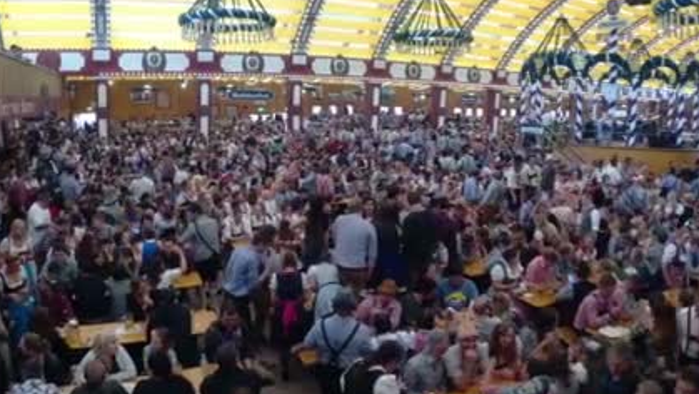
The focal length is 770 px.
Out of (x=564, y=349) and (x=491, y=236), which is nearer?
(x=564, y=349)

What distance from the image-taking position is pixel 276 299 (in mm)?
7100

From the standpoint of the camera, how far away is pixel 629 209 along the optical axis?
11.6 metres

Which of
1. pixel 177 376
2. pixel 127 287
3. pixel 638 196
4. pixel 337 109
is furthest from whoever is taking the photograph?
pixel 337 109

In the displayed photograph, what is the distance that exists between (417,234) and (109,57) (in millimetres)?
24164

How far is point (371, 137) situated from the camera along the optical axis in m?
23.0

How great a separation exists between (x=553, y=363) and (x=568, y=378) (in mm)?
143

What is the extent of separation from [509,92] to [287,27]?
19.1 metres

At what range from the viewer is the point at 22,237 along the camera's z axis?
304 inches

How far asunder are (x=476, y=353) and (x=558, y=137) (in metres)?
23.6

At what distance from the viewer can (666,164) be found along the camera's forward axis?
22.6 m

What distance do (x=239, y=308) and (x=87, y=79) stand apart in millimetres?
27732

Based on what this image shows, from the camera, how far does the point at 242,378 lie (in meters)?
4.54

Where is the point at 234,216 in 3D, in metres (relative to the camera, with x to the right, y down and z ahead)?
(-1.45, 0.24, 9.63)

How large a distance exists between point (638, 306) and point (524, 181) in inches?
305

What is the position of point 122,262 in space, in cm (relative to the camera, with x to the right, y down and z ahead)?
(-218, 63, 733)

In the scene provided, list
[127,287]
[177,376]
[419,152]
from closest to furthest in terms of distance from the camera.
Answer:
1. [177,376]
2. [127,287]
3. [419,152]

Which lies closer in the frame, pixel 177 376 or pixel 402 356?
pixel 177 376

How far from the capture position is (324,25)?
34439mm

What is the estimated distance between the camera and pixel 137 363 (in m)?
6.54

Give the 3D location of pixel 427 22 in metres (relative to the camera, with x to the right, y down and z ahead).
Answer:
(3.33, -7.41, 32.35)

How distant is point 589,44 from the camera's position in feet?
162

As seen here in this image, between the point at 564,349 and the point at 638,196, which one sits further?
the point at 638,196
